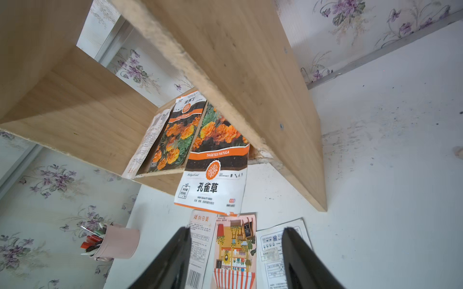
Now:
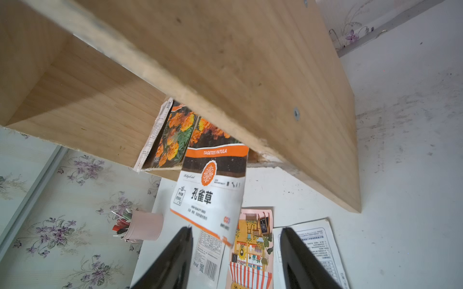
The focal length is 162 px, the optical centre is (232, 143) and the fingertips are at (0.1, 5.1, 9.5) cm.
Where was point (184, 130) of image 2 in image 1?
[184, 138]
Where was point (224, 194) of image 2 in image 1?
[229, 183]
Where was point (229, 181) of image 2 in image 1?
[232, 173]
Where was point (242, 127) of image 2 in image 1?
[252, 128]
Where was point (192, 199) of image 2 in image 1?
[197, 191]
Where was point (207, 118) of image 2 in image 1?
[231, 121]
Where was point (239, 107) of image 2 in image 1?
[251, 116]
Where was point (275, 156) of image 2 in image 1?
[269, 152]
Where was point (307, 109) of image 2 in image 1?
[287, 124]
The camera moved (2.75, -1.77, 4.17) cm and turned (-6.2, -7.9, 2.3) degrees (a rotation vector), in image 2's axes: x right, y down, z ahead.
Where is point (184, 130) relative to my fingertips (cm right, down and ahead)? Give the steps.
Match in image 1: (184, 138)
Lens distortion: small
Corrected for the turn = (184, 138) rotated by (6.2, 7.9, -2.3) degrees = (207, 122)
Shift in x = 207 - 184 = 23 px
Pixels from centre = 207 - 232 = -25 px
Depth = (focal length · move right - pixels from centre · move ahead) / shift = (162 · 2.75 - (-25) · 4.17) / 23 = (445.5 - (-104.25)) / 23 = 549.75 / 23 = 23.9 cm
Right of the camera ≈ -7.2 cm
Down from the camera ≈ -1.8 cm
From the fingertips = (right, down, depth) - fingertips = (-7.2, -1.8, 23.9) - (0.1, 5.1, 9.5) = (-7.3, -6.9, 14.4) cm
Would the fingertips close on that exact spot? no
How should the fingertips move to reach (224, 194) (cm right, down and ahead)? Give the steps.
Match in image 1: (229, 183)
Lens distortion: small
Corrected for the turn = (229, 183) rotated by (6.2, 7.9, -2.3) degrees = (253, 165)
Shift in x = 253 - 224 = 29 px
Pixels from centre = 253 - 232 = 21 px
Depth = (focal length · move right - pixels from centre · move ahead) / shift = (162 · 2.75 - 21 · 4.17) / 29 = (445.5 - 87.57) / 29 = 357.93 / 29 = 12.3 cm
Right of the camera ≈ -0.6 cm
Down from the camera ≈ 3.6 cm
From the fingertips = (right, down, depth) - fingertips = (-0.6, 3.6, 12.3) - (0.1, 5.1, 9.5) = (-0.7, -1.5, 2.8) cm
Would the fingertips close on that exact spot? no
